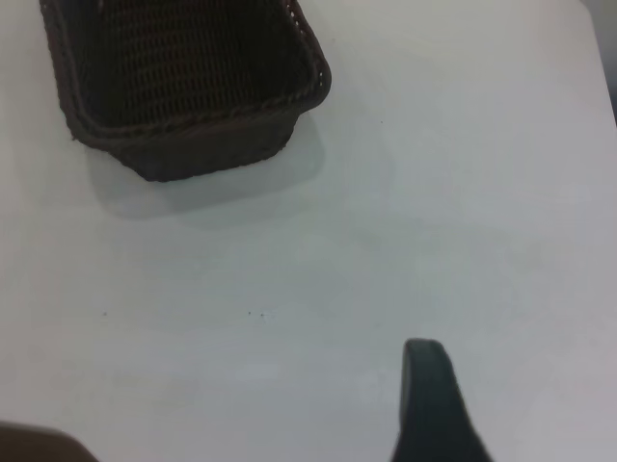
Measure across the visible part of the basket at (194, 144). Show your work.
Actual size ≈ 18.6 cm
Edges: (57, 90), (329, 90)
Size in pixels = 329 − 57 = 272 px
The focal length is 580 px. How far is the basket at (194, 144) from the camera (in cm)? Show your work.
Distance from the camera = focal length × actual size / size in pixels = 580 × 18.6 / 272 = 39.7 cm
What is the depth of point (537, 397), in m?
0.440
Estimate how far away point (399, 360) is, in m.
0.445
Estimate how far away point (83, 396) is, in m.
0.410
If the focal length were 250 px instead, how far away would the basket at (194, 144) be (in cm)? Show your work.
Distance from the camera = focal length × actual size / size in pixels = 250 × 18.6 / 272 = 17.1 cm
